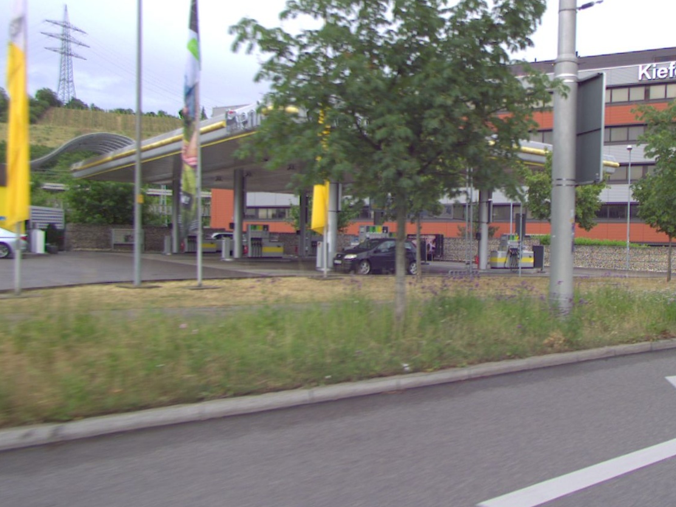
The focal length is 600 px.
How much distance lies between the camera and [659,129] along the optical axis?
14188 millimetres

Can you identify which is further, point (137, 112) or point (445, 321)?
point (137, 112)

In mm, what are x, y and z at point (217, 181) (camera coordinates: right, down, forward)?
(-8035, -4720, 42502)

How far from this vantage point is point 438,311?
351 inches

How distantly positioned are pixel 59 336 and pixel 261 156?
460cm

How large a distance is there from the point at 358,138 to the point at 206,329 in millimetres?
3211

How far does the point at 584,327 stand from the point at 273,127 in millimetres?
6444

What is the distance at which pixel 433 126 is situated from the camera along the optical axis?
7342mm

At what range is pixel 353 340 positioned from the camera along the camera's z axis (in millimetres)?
8234

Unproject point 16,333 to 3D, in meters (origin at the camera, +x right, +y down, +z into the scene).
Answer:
(-3.12, 0.76, 6.40)

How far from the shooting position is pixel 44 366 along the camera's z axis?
618 centimetres

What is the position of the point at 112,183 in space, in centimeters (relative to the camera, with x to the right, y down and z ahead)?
(-1513, -455, 4351)

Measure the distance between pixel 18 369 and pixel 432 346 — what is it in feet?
15.6

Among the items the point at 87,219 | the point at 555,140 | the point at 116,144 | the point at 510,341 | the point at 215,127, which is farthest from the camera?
the point at 87,219

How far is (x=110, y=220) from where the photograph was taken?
153ft

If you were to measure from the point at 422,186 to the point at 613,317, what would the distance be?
4.75 metres

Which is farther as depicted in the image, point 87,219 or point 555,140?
point 87,219

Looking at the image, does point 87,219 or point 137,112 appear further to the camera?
point 87,219

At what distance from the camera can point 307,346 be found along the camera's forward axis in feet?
26.0

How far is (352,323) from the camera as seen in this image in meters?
8.49

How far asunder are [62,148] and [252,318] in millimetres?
32411

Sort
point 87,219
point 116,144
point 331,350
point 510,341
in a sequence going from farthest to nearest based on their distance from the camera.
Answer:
point 87,219, point 116,144, point 510,341, point 331,350

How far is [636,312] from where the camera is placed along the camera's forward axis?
11607 mm
